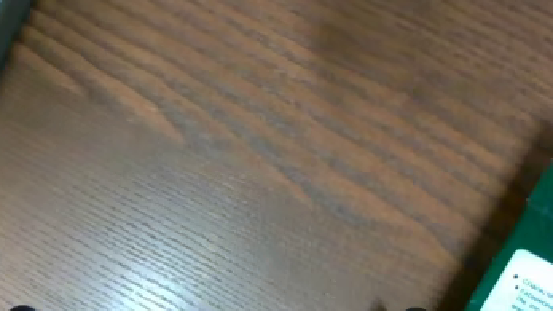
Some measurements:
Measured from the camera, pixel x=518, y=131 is 10 inches away.
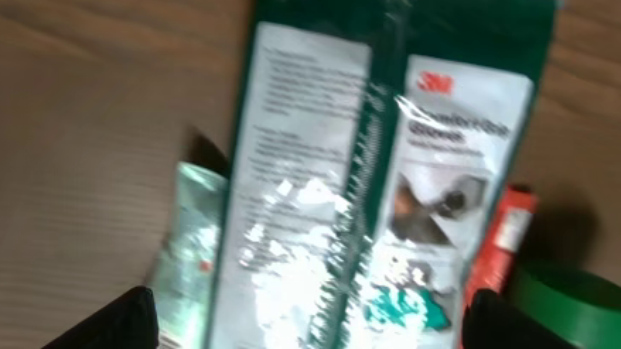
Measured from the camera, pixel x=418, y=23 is 8 inches away.
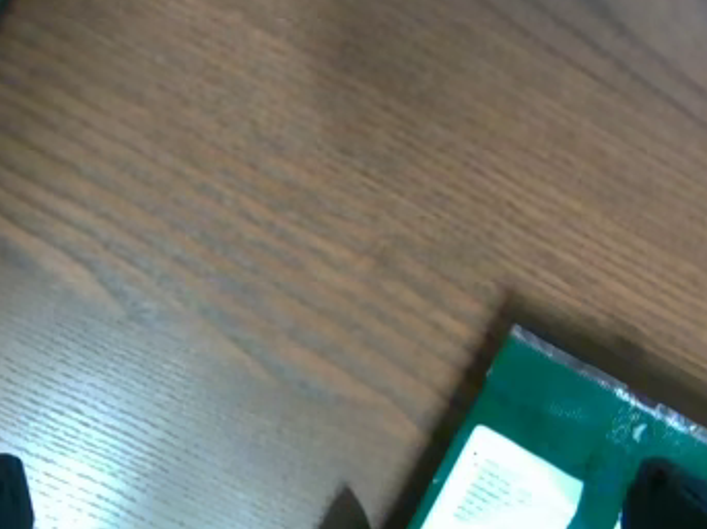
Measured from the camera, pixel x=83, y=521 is 12 inches away.
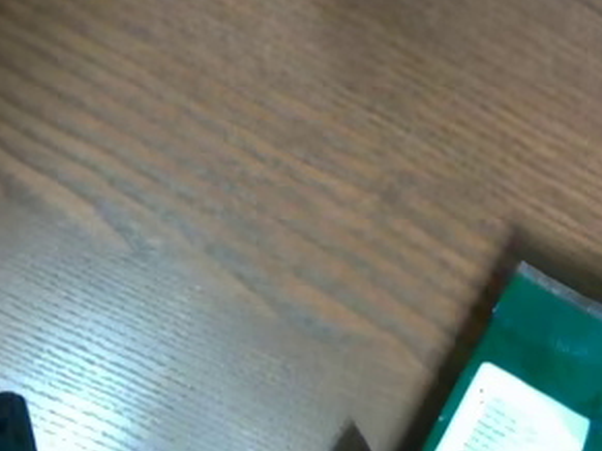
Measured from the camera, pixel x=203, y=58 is 12 inches away.
